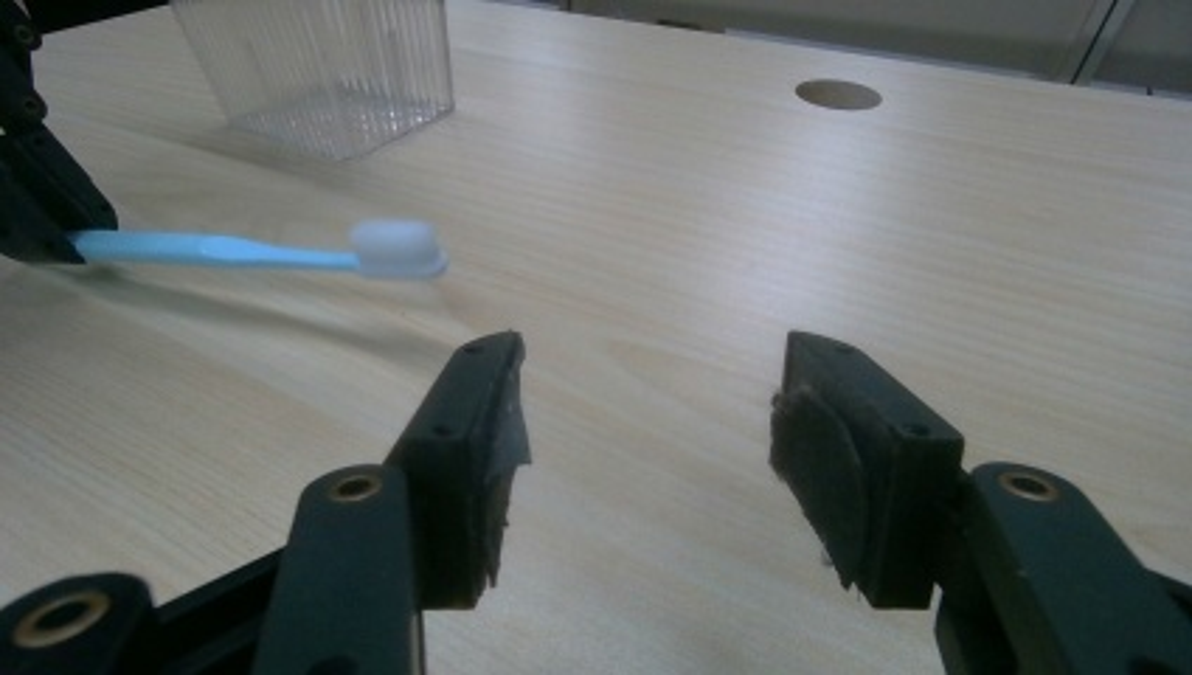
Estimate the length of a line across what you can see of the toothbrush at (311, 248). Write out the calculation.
Physical span ≈ 12.5 cm
Edges: (77, 248), (442, 248)
Span in pixels = 442 - 77 = 365 px
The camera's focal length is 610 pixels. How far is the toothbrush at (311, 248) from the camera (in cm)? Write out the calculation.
Distance from the camera = focal length × physical span / span in pixels = 610 × 12.5 / 365 = 20.9 cm
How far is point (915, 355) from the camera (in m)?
0.199
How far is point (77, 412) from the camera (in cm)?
18.2
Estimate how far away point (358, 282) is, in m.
0.227
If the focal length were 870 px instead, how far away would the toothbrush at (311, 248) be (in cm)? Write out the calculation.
Distance from the camera = focal length × physical span / span in pixels = 870 × 12.5 / 365 = 29.8 cm
